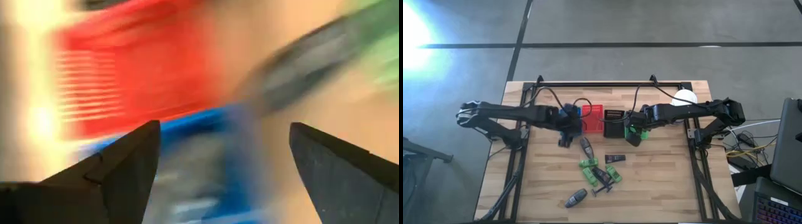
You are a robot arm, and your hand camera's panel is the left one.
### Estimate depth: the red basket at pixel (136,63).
About 26.9 cm.

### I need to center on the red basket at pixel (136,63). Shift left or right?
Left.

